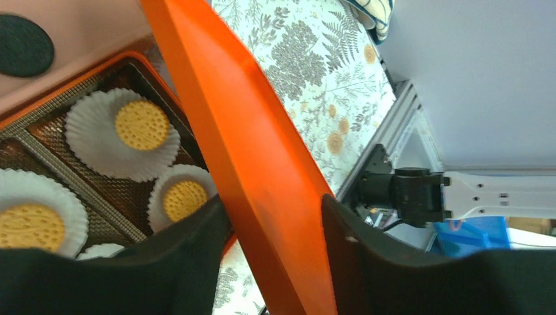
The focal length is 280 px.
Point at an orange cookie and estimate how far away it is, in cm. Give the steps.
Pixel: (141, 119)
Endpoints: (131, 147), (153, 103)
Size in the image = √((153 − 131)² + (147 − 103)²) = 49 px
Real size ≈ 4.7 cm
Distance = focal length × real size / size in the image = 280 × 4.7 / 49 = 26.9 cm
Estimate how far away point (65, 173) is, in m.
0.223
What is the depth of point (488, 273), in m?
0.036
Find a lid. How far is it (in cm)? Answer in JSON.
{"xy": [93, 27], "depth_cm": 25.1}
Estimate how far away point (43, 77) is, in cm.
22.6
